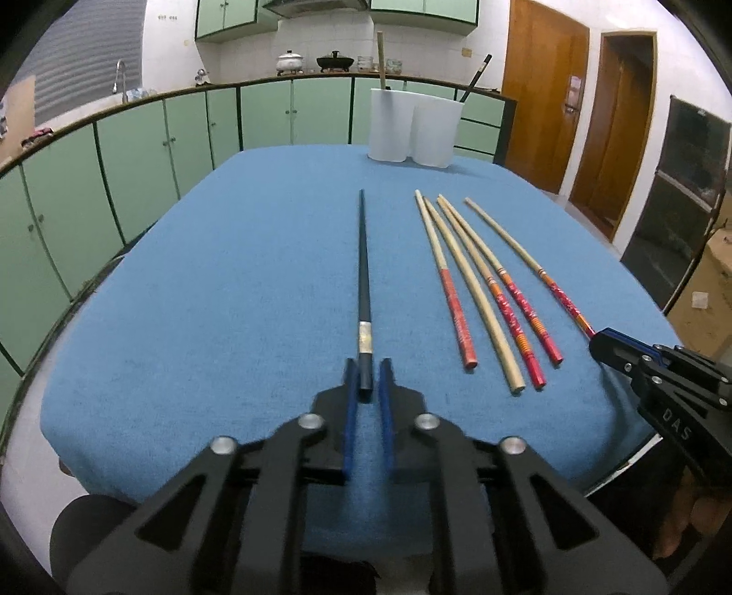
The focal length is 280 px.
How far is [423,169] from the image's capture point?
16.17 inches

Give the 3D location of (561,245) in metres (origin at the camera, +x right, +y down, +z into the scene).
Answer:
(0.223, -0.063, 0.265)

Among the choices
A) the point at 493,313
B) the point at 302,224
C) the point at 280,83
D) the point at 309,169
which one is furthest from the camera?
the point at 280,83

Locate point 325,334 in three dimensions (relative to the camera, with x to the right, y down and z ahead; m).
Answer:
(-0.023, 0.019, 0.150)

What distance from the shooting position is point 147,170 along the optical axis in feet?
3.43

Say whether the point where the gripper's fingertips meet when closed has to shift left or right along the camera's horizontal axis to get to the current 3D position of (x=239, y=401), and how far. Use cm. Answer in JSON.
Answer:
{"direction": "left", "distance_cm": 6.0}

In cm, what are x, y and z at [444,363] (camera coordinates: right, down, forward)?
(4.0, 3.3, 14.1)

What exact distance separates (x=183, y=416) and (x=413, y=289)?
15.4 cm

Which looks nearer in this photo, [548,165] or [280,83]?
[280,83]

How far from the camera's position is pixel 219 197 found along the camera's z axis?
0.960ft

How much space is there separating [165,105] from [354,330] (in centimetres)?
180.5

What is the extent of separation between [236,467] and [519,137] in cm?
300.8

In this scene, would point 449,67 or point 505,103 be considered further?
point 449,67

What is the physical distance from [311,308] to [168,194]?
1729 mm

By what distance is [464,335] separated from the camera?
0.15 metres

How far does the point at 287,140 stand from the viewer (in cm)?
193.8

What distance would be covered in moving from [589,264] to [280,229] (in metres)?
0.33

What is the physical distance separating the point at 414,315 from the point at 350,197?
0.18m

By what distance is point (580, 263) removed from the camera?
0.24 metres

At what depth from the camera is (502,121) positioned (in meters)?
1.62

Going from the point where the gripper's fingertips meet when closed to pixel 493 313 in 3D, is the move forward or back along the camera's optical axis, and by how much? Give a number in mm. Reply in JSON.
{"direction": "forward", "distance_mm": 32}

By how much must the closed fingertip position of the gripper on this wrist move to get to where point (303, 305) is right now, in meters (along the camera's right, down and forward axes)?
(-0.038, -0.032, 0.035)

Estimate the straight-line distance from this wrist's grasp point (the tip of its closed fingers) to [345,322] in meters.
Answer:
0.04

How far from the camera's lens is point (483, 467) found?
2.50 inches

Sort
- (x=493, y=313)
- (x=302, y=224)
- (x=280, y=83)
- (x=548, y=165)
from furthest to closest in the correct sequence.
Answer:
(x=548, y=165) → (x=280, y=83) → (x=302, y=224) → (x=493, y=313)

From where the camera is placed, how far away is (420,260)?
21.0 centimetres

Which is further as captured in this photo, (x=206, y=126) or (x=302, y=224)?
(x=206, y=126)
